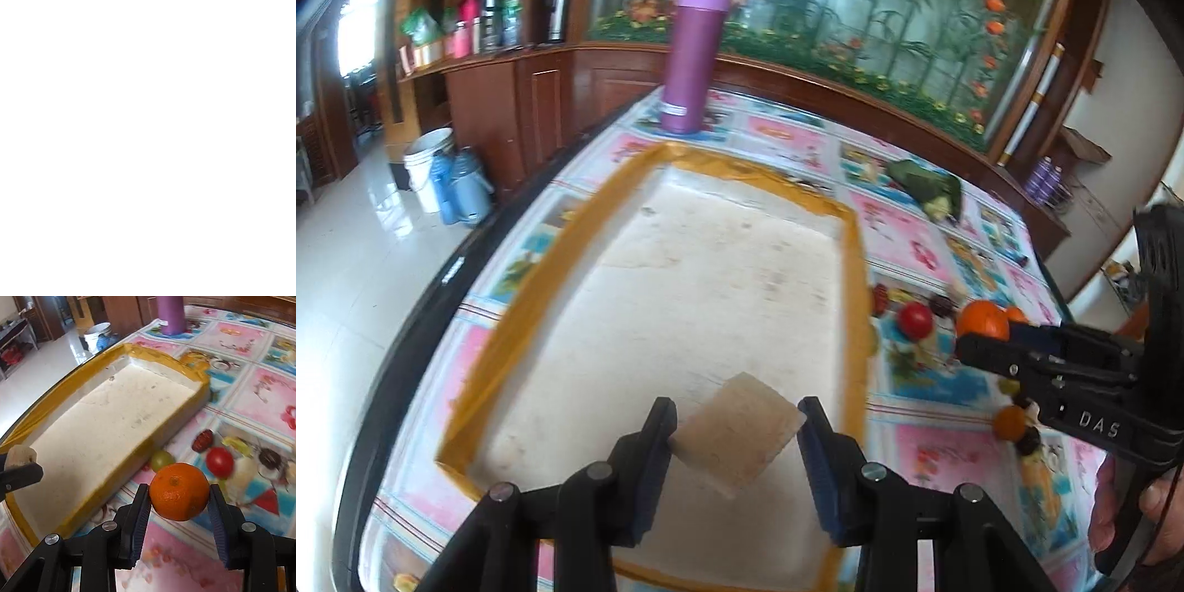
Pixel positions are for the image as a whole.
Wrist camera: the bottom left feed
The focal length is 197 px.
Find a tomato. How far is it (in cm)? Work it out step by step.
Position in the image: (220, 462)
Edge pixels: (208, 450), (232, 474)
Size in the image = sqrt((232 - 208)^2 + (474 - 450)^2) = 34 px
Physical size ≈ 3.4 cm
Distance from the camera = focal length * physical size / size in the image = 197 * 3.4 / 34 = 19.7 cm
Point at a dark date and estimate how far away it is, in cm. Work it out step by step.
Position in the image: (203, 440)
Edge pixels: (192, 450), (213, 434)
Size in the image = sqrt((213 - 192)^2 + (450 - 434)^2) = 26 px
Physical size ≈ 2.9 cm
Distance from the camera = focal length * physical size / size in the image = 197 * 2.9 / 26 = 22.0 cm
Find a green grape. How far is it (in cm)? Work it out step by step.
Position in the image: (162, 458)
Edge pixels: (149, 465), (170, 454)
Size in the image = sqrt((170 - 149)^2 + (465 - 454)^2) = 24 px
Physical size ≈ 2.6 cm
Distance from the camera = focal length * physical size / size in the image = 197 * 2.6 / 24 = 21.3 cm
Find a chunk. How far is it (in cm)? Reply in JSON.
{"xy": [19, 456], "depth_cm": 14.0}
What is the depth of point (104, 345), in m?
1.483
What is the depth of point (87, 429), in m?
0.263
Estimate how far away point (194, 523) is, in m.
0.177
